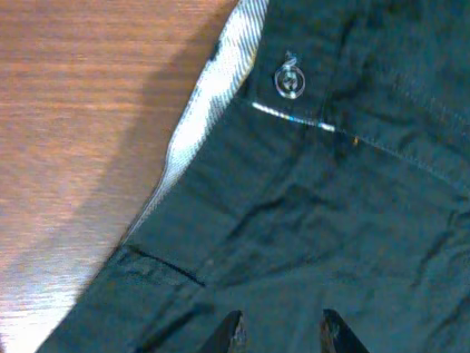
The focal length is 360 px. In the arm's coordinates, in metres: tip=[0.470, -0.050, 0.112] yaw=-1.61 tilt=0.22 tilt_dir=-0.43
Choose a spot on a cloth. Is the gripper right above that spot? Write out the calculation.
Cloth: at (397, 200)
Spot straight below the gripper: (268, 213)
Error right in the image ≈ 0.076 m
Error up in the image ≈ 0.003 m
Image right, in the arm's axes = (cos(yaw), sin(yaw)) = (cos(-1.61), sin(-1.61)) = (-0.039, -0.999)
Image up, in the arm's axes = (-sin(yaw), cos(yaw)) = (0.999, -0.039)
Move = error right × image right + error up × image up = 0.076 × (-0.039, -0.999) + 0.003 × (0.999, -0.039) = (0.000, -0.076) m
Goal = tip + move = (0.470, -0.050) + (0.000, -0.076) = (0.470, -0.126) m
Distance to move = √(0.000² + (-0.076)²) = 0.076 m
Lined up (within 0.02 m)? 0.076 ≥ 0.02, so no
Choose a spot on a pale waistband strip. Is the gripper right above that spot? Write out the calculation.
Pale waistband strip: at (207, 111)
Spot straight below the gripper: (268, 213)
Error right in the image ≈ -0.030 m
Error up in the image ≈ 0.053 m
Image right, in the arm's axes = (cos(yaw), sin(yaw)) = (cos(-1.61), sin(-1.61)) = (-0.039, -0.999)
Image up, in the arm's axes = (-sin(yaw), cos(yaw)) = (0.999, -0.039)
Move = error right × image right + error up × image up = -0.030 × (-0.039, -0.999) + 0.053 × (0.999, -0.039) = (0.054, 0.028) m
Goal = tip + move = (0.470, -0.050) + (0.054, 0.028) = (0.524, -0.022) m
Distance to move = √(0.054² + 0.028²) = 0.061 m
Lined up (within 0.02 m)? 0.061 ≥ 0.02, so no
